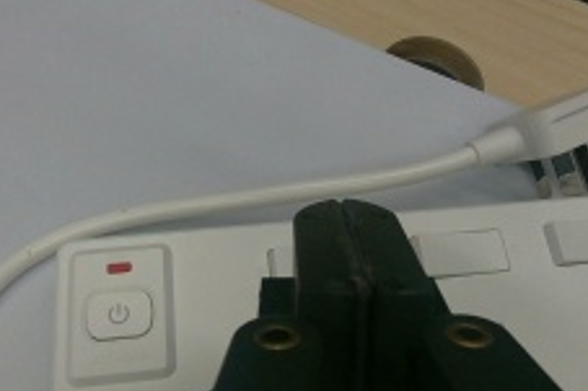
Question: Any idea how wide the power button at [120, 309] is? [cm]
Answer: 1.8 centimeters

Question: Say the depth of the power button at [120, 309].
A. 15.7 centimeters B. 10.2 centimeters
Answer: A

